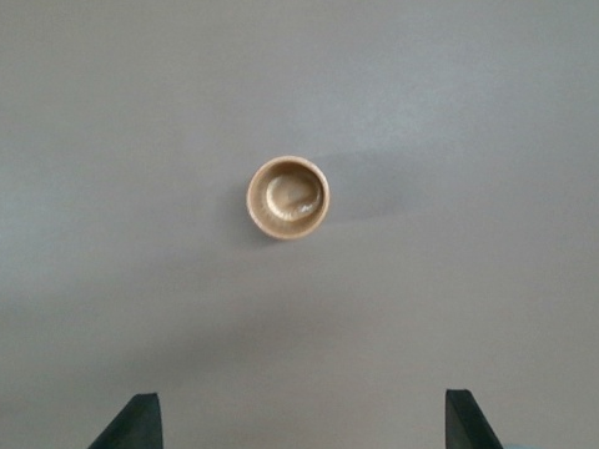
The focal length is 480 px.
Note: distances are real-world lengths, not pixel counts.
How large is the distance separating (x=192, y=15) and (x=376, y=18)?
0.714 ft

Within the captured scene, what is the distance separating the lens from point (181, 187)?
1.986 ft

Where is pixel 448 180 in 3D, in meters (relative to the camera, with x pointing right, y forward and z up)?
(0.185, 0.585, 0.055)

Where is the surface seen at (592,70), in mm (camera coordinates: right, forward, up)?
(357, 559, 188)

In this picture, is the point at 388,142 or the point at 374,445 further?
the point at 374,445

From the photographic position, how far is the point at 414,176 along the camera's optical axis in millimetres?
588

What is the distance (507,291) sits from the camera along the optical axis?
0.597 metres

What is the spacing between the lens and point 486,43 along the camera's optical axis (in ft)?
1.848

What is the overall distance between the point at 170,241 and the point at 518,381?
48.2 cm

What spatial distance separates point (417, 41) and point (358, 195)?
0.646 feet

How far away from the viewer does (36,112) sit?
0.604 metres

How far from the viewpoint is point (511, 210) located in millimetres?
585

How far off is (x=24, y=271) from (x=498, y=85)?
63.1 cm

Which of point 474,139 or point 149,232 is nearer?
point 474,139

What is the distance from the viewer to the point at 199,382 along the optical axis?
2.078 feet

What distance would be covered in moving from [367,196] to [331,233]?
6.5 centimetres

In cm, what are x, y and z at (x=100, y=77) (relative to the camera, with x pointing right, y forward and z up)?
(-23.7, 59.5, 17.6)

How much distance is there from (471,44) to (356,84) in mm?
146

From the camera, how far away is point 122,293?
0.625m

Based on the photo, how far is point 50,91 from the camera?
60.0 centimetres

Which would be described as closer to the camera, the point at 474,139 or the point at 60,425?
the point at 474,139
